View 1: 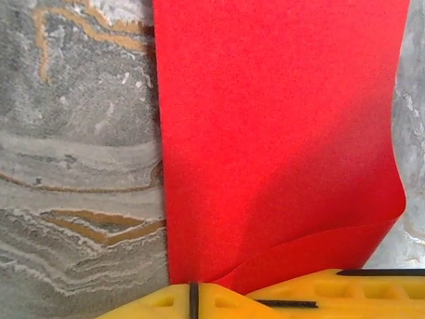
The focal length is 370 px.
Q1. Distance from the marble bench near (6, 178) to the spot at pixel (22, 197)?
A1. 0.5 centimeters

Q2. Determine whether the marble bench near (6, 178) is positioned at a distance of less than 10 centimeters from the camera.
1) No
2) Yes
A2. 2) Yes

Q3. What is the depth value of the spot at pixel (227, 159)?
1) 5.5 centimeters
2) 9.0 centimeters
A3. 2) 9.0 centimeters

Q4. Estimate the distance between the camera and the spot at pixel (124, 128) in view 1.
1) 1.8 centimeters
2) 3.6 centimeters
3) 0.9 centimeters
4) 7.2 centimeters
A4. 4) 7.2 centimeters

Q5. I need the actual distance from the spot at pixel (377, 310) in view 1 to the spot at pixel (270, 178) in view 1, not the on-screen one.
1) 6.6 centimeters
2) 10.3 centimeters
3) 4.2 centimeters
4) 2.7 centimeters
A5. 3) 4.2 centimeters

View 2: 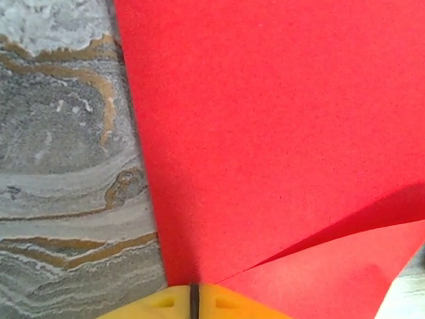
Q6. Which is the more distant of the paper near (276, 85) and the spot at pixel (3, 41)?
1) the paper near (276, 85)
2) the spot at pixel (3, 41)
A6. 1) the paper near (276, 85)

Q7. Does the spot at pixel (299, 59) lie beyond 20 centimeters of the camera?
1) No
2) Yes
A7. 1) No

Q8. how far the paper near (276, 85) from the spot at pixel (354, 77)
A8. 2.5 centimeters

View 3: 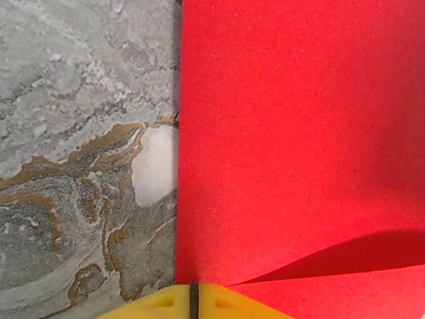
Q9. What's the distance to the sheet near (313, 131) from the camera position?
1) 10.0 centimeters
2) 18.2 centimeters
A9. 1) 10.0 centimeters

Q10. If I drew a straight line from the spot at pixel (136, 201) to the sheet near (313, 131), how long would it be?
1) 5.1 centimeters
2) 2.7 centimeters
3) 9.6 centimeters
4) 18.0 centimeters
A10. 1) 5.1 centimeters

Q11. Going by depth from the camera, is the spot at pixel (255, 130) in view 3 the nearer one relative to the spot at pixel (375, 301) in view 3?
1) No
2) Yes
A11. 2) Yes

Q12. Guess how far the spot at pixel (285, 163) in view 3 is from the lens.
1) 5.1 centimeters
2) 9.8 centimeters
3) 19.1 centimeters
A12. 2) 9.8 centimeters

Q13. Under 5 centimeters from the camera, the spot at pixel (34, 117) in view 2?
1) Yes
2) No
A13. 2) No

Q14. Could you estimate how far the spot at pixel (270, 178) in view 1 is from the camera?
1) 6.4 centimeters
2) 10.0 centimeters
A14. 2) 10.0 centimeters

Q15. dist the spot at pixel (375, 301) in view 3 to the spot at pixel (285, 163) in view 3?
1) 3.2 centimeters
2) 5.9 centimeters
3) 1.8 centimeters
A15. 2) 5.9 centimeters

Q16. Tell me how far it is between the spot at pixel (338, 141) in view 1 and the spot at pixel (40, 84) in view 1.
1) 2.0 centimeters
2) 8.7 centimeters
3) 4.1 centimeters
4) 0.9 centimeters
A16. 2) 8.7 centimeters

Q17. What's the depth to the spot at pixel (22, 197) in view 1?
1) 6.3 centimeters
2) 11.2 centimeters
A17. 1) 6.3 centimeters

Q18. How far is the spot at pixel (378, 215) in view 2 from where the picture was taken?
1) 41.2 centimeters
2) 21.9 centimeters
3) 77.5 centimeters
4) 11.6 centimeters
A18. 4) 11.6 centimeters

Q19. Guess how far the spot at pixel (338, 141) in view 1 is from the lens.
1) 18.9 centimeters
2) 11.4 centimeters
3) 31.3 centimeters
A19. 2) 11.4 centimeters

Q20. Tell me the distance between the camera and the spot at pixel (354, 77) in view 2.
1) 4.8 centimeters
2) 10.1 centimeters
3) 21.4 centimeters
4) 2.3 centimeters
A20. 2) 10.1 centimeters

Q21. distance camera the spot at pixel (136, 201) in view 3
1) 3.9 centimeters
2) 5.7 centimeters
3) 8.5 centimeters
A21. 3) 8.5 centimeters

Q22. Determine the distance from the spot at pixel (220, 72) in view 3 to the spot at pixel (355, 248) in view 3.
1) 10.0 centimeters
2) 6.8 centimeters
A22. 2) 6.8 centimeters

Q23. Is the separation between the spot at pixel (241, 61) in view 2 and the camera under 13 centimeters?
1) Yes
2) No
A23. 1) Yes

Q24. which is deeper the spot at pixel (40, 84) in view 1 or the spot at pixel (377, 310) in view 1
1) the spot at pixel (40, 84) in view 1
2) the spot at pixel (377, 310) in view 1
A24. 2) the spot at pixel (377, 310) in view 1

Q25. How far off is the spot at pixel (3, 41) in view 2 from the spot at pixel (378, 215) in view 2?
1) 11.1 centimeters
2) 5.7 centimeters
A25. 1) 11.1 centimeters

